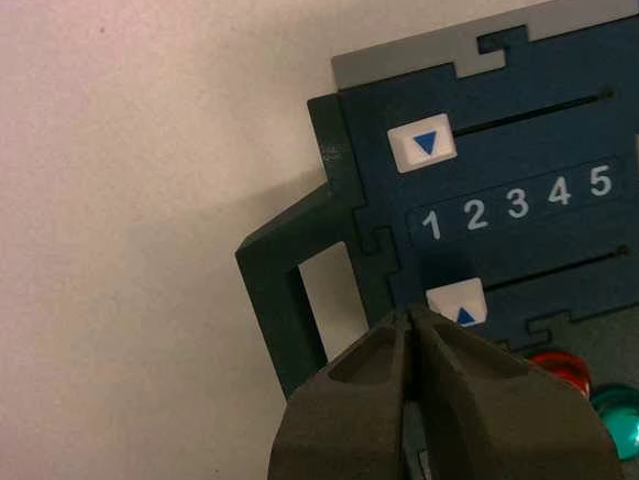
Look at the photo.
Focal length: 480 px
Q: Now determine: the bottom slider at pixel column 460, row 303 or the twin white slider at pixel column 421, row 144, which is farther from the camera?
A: The bottom slider is deeper.
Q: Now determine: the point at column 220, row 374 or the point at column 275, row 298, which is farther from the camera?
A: The point at column 220, row 374 is deeper.
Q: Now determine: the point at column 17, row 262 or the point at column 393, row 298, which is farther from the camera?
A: The point at column 17, row 262 is deeper.
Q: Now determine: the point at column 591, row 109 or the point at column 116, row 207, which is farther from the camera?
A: The point at column 116, row 207 is deeper.
